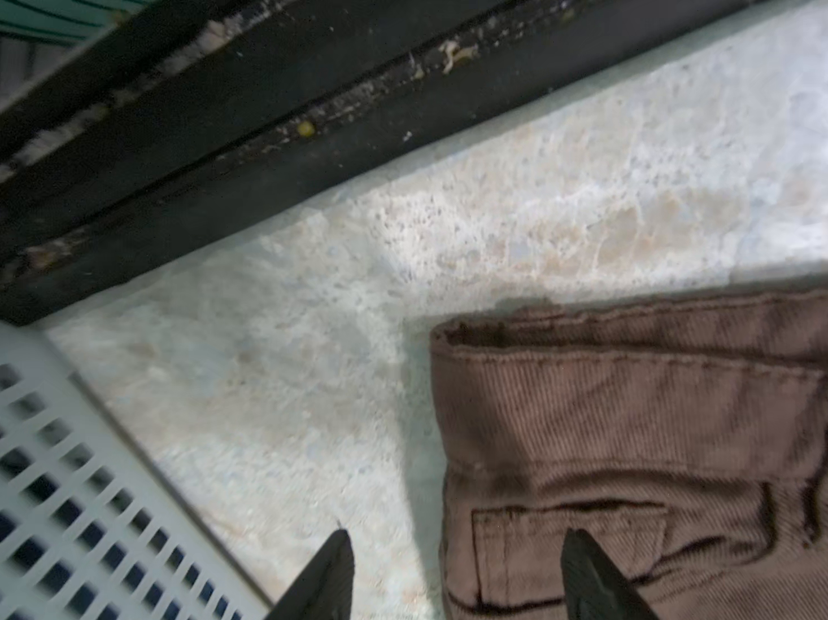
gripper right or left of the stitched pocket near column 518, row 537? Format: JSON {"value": "left"}
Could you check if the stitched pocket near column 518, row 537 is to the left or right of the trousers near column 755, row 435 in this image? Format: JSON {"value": "left"}
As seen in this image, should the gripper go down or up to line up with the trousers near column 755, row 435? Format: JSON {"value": "up"}
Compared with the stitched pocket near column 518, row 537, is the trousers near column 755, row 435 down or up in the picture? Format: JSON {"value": "up"}
